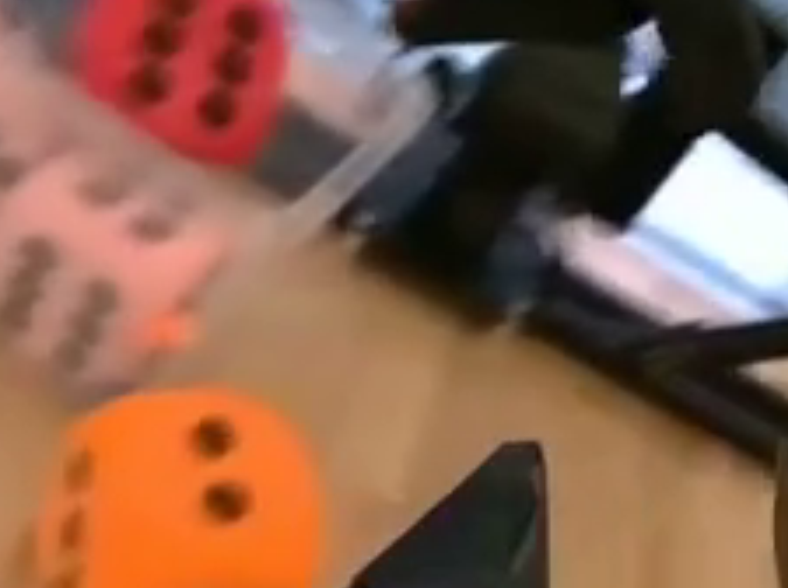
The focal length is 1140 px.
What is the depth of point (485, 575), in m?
0.08
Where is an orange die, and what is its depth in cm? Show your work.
Pixel: (176, 530)
Edge pixels: (35, 541), (325, 526)
Size in pixels = sqrt((325 - 35)**2 + (541 - 526)**2) = 290 px
Actual size ~ 10.6 cm
Depth = focal length * actual size / size in pixels = 1140 * 10.6 / 290 = 41.7 cm
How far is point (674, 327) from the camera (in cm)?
74.2
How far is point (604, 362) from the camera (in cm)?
73.1
